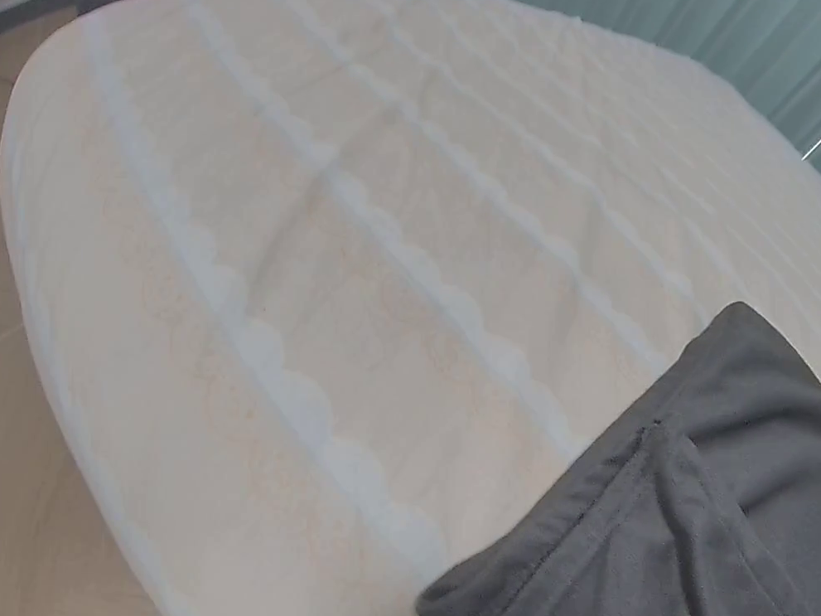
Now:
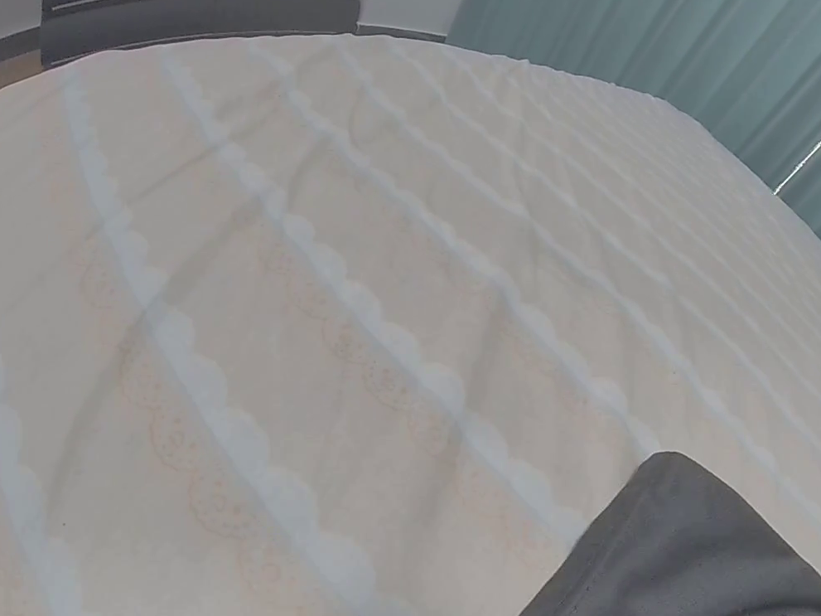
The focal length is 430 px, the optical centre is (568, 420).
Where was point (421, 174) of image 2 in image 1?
[515, 105]
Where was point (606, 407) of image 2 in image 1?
[677, 292]
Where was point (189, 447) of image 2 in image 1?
[376, 265]
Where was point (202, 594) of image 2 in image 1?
[394, 365]
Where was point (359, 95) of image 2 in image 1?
[451, 38]
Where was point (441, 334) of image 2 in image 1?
[554, 219]
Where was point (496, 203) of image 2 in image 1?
[577, 134]
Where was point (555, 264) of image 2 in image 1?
[628, 186]
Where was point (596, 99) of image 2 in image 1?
[641, 59]
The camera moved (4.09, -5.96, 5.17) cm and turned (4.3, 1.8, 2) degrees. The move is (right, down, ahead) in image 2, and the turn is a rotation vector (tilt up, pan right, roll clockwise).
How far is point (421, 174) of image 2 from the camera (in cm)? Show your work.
In image 1: (515, 105)
Lens distortion: too large to triangulate
Estimated depth ≈ 26.4 cm
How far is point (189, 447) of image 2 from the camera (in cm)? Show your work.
In image 1: (376, 265)
Lens distortion: too large to triangulate
Estimated depth ≈ 11.8 cm
